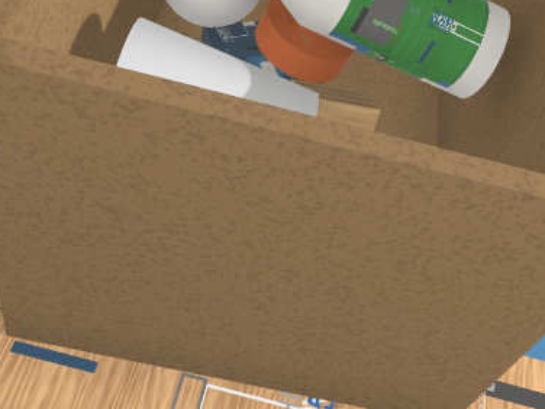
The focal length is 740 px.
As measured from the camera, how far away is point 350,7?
0.40 metres

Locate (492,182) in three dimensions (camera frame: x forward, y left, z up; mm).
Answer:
(266, -80, 8)

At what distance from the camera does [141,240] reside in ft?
1.09

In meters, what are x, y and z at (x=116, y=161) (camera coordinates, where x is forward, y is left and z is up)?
(0.289, 0.059, 0.017)

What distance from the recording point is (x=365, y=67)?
608 millimetres

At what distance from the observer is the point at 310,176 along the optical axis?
0.911 feet

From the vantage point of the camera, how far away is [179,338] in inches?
15.91

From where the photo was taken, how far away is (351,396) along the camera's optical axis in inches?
17.05

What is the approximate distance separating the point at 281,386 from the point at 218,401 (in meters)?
0.04

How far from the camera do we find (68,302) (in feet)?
1.28

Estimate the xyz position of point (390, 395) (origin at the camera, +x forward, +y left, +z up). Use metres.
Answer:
(0.424, -0.067, -0.108)

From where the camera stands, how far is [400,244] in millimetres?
304

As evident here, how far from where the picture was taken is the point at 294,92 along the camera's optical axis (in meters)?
0.37
